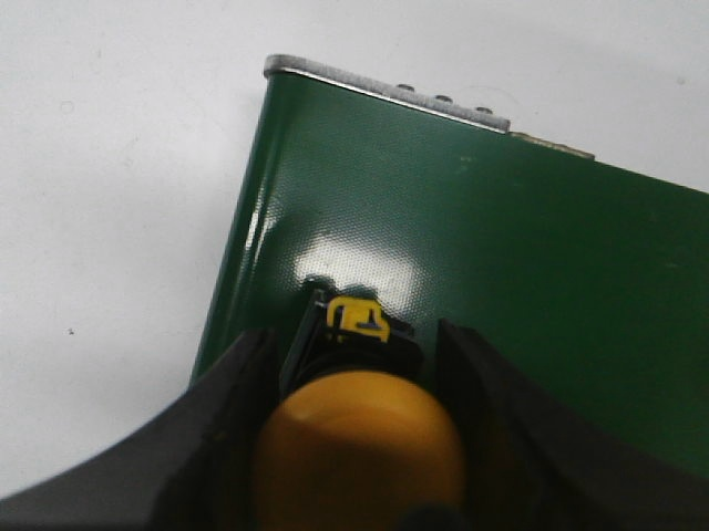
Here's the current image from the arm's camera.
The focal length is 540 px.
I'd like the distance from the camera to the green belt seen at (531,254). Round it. 18 cm
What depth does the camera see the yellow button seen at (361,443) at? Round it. 10 cm
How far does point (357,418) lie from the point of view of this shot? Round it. 10 cm
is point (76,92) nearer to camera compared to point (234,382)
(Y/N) N
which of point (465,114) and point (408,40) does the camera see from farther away point (408,40)
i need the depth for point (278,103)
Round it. 17 cm
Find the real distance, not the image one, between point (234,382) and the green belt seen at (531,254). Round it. 12 cm
